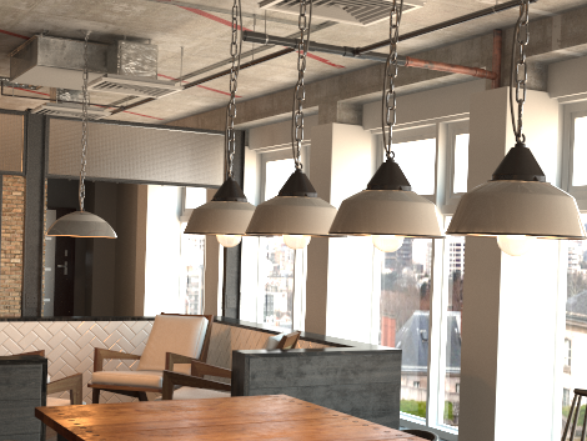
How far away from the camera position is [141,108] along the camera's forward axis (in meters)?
12.8

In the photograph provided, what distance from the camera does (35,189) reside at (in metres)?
10.6

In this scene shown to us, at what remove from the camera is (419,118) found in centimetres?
880

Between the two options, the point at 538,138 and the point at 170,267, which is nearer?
the point at 538,138

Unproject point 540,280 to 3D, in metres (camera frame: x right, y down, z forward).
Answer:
(1.72, 0.42, 7.11)

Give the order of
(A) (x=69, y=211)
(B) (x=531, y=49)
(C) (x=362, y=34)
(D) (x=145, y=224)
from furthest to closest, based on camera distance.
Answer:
(A) (x=69, y=211) → (D) (x=145, y=224) → (C) (x=362, y=34) → (B) (x=531, y=49)

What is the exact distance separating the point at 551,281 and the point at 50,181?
12.3 m

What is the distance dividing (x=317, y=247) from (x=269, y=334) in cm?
116

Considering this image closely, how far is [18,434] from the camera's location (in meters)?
6.32

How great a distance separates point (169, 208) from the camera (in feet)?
48.5

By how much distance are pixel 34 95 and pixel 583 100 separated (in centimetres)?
707

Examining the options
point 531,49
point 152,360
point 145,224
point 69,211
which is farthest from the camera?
point 69,211

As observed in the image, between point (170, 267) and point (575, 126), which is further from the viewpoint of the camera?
point (170, 267)

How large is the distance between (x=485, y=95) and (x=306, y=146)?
4163 mm

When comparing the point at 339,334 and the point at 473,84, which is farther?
the point at 339,334

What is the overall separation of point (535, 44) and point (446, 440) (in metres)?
3.30

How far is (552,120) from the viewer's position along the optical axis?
7.16 m

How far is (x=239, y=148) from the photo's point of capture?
37.3ft

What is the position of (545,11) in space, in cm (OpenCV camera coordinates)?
(162, -135, 662)

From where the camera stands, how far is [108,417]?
14.6 feet

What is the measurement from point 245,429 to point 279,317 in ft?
24.8

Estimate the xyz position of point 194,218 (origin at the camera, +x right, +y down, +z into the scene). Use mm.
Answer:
(-375, -5, 4296)

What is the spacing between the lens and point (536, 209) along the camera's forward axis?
7.86 ft
